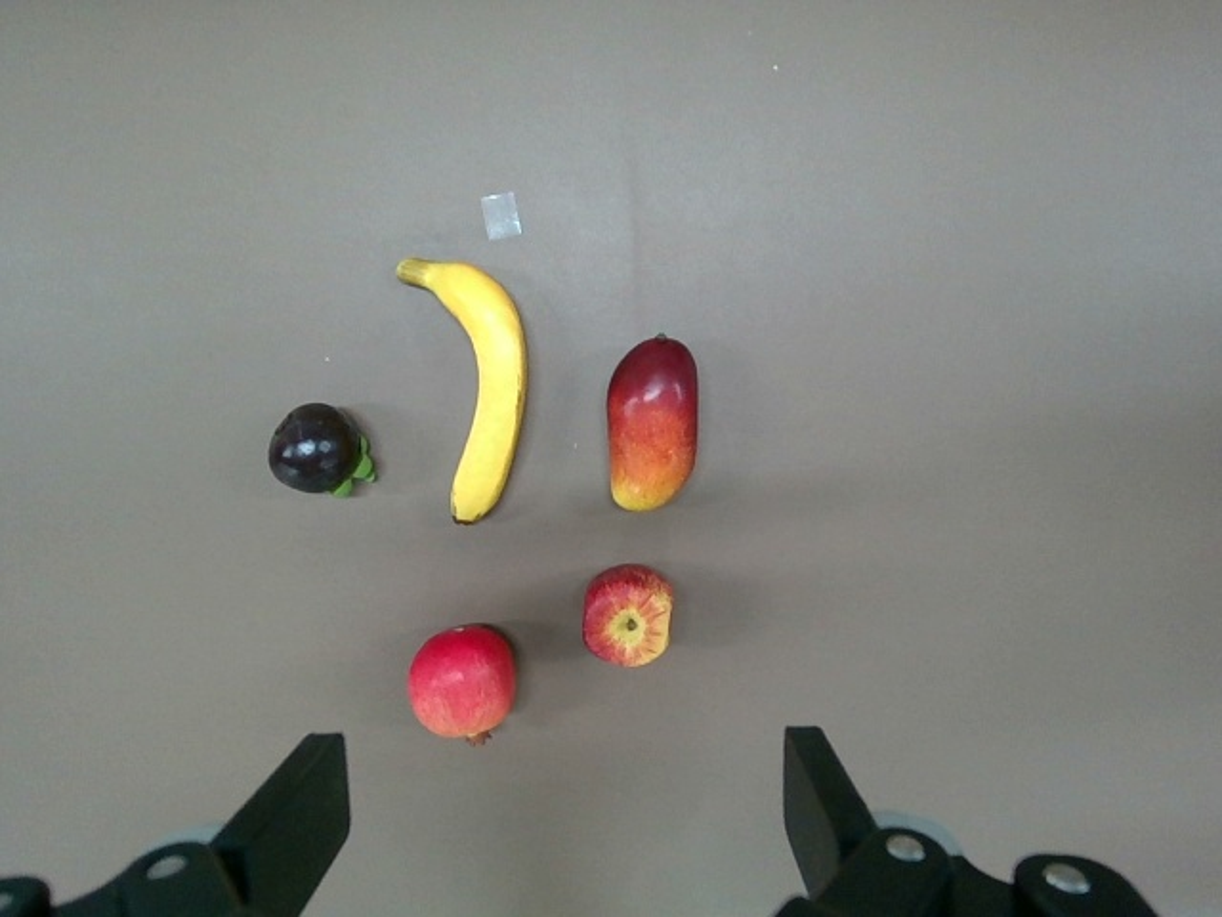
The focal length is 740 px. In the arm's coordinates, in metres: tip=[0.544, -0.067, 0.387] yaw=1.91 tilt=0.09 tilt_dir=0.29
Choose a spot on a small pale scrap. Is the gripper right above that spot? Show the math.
Small pale scrap: pixel (503, 216)
Going straight down, the gripper lands at: (605, 457)
Error right in the image ≈ -0.068 m
Error up in the image ≈ 0.174 m
Image right, in the arm's axes = (cos(yaw), sin(yaw)) = (cos(1.91), sin(1.91)) = (-0.333, 0.943)
Image up, in the arm's axes = (-sin(yaw), cos(yaw)) = (-0.943, -0.333)
Move = error right × image right + error up × image up = -0.068 × (-0.333, 0.943) + 0.174 × (-0.943, -0.333) = (-0.141, -0.122) m
New position = tip + move = (0.544, -0.067) + (-0.141, -0.122) = (0.403, -0.189) m
Distance to move = √((-0.141)² + (-0.122)²) = 0.186 m
Lined up (within 0.02 m)? 0.186 ≥ 0.02, so no
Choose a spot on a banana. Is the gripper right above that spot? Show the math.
Banana: pixel (491, 383)
Going straight down, the gripper lands at: (605, 457)
Error right in the image ≈ -0.075 m
Error up in the image ≈ 0.060 m
Image right, in the arm's axes = (cos(yaw), sin(yaw)) = (cos(1.91), sin(1.91)) = (-0.333, 0.943)
Image up, in the arm's axes = (-sin(yaw), cos(yaw)) = (-0.943, -0.333)
Move = error right × image right + error up × image up = -0.075 × (-0.333, 0.943) + 0.060 × (-0.943, -0.333) = (-0.032, -0.091) m
New position = tip + move = (0.544, -0.067) + (-0.032, -0.091) = (0.512, -0.158) m
Distance to move = √((-0.032)² + (-0.091)²) = 0.096 m
Lined up (within 0.02 m)? 0.096 ≥ 0.02, so no
